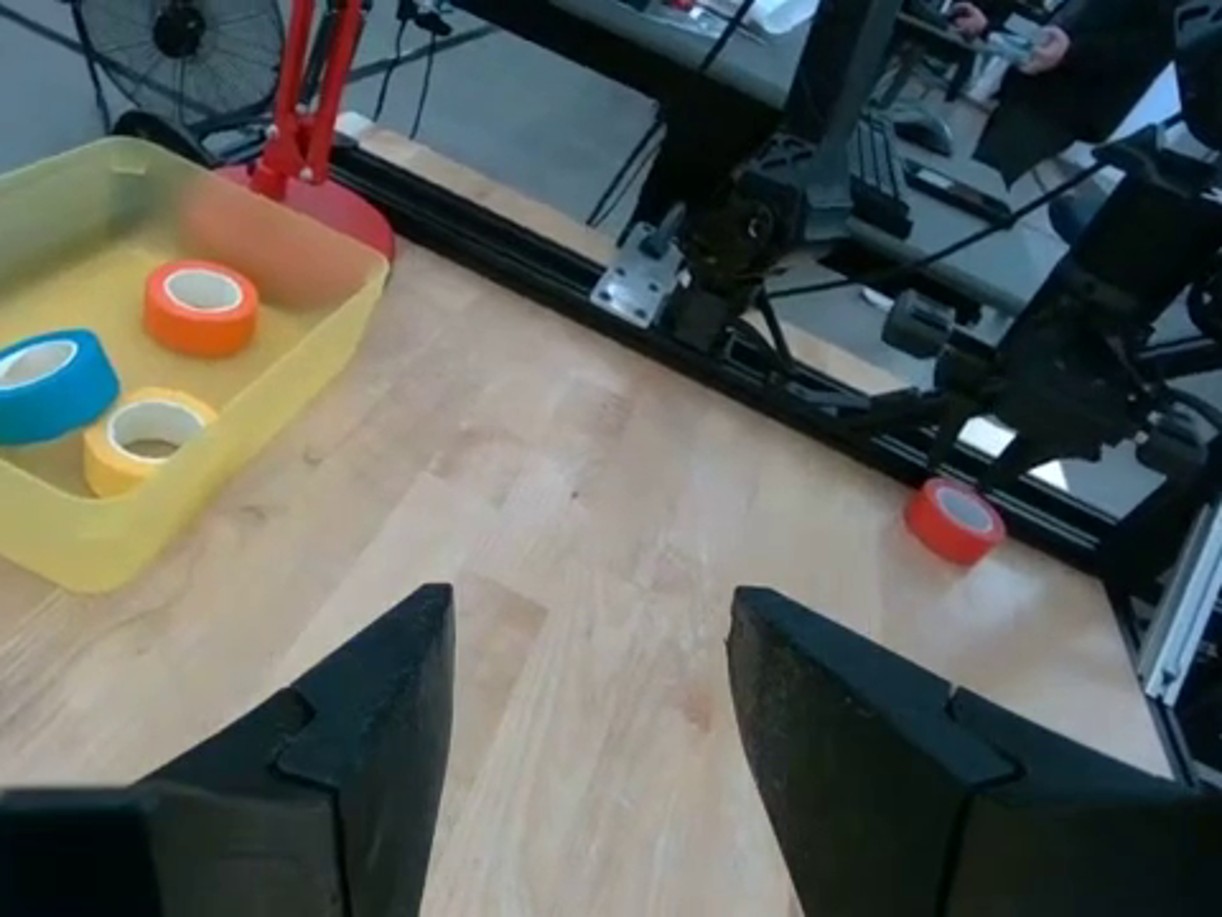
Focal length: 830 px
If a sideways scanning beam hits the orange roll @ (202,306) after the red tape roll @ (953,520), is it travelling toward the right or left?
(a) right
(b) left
b

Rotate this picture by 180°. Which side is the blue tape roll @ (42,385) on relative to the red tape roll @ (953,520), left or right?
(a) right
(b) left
a

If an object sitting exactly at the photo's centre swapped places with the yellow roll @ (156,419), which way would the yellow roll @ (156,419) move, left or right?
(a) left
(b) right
b

